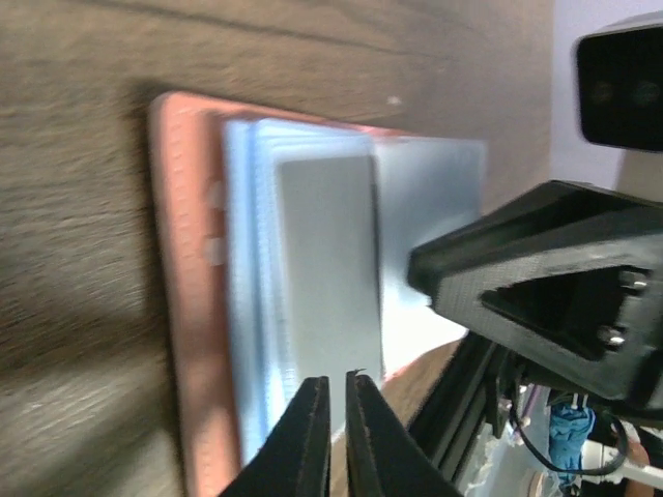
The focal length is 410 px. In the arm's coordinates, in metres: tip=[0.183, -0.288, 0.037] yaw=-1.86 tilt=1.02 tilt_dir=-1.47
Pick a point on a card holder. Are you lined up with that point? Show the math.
Card holder: pixel (243, 311)
Where the gripper would land if lowered straight down: (280, 382)
Error right in the picture: about -0.011 m
Error up in the picture: about 0.022 m
Picture right, in the arm's axes = (cos(yaw), sin(yaw)) = (cos(-1.86), sin(-1.86)) = (-0.285, -0.958)
Picture up, in the arm's axes = (-sin(yaw), cos(yaw)) = (0.958, -0.285)
Move = error right * picture right + error up * picture up = -0.011 * (-0.285, -0.958) + 0.022 * (0.958, -0.285) = (0.024, 0.004) m
New position = tip + move = (0.183, -0.288) + (0.024, 0.004) = (0.207, -0.284) m
Length of the move = sqrt(0.024^2 + 0.004^2) = 0.024 m
Lined up (within 0.02 m)? 0.024 >= 0.02, so no
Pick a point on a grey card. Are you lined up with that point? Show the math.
Grey card: pixel (326, 259)
Where the gripper would land if lowered straight down: (280, 382)
Error right in the picture: about 0.022 m
Error up in the picture: about 0.031 m
Picture right, in the arm's axes = (cos(yaw), sin(yaw)) = (cos(-1.86), sin(-1.86)) = (-0.285, -0.958)
Picture up, in the arm's axes = (-sin(yaw), cos(yaw)) = (0.958, -0.285)
Move = error right * picture right + error up * picture up = 0.022 * (-0.285, -0.958) + 0.031 * (0.958, -0.285) = (0.023, -0.030) m
New position = tip + move = (0.183, -0.288) + (0.023, -0.030) = (0.206, -0.318) m
Length of the move = sqrt(0.023^2 + (-0.030)^2) = 0.038 m
Lined up (within 0.02 m)? 0.038 >= 0.02, so no
